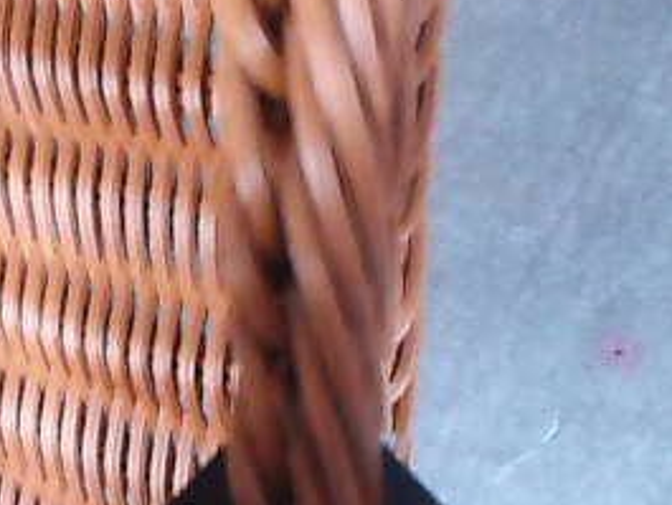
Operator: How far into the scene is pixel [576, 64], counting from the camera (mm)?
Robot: Approximately 293 mm.
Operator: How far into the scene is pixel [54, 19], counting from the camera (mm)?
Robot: Approximately 181 mm.
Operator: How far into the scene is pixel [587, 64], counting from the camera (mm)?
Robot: Approximately 293 mm.
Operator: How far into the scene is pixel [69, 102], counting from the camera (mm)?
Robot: Approximately 182 mm.
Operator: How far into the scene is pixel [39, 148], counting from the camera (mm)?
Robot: Approximately 188 mm.
